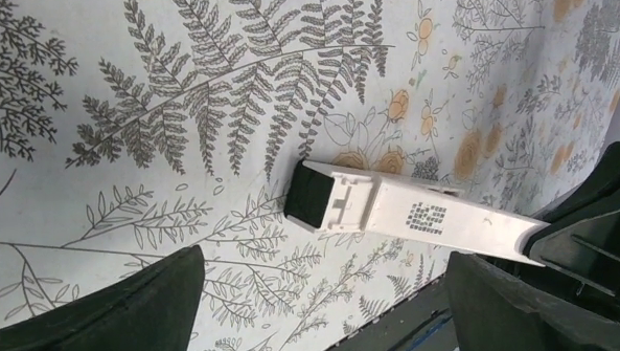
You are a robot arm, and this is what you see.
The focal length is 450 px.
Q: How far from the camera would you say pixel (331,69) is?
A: 21 centimeters
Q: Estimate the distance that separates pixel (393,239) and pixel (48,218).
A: 21 centimeters
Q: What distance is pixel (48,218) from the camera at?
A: 14 centimeters
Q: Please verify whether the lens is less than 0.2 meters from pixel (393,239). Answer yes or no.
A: no
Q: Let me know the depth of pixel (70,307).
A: 10 centimeters
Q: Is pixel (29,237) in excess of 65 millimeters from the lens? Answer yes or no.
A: yes
